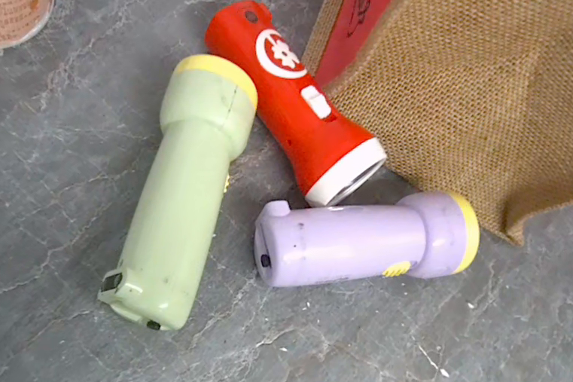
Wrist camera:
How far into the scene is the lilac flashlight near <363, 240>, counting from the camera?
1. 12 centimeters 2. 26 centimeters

2.

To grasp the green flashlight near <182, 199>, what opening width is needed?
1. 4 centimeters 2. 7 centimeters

1.

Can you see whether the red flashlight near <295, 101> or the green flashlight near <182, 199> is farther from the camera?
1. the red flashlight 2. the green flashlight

1.

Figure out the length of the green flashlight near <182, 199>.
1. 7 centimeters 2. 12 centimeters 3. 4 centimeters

2.

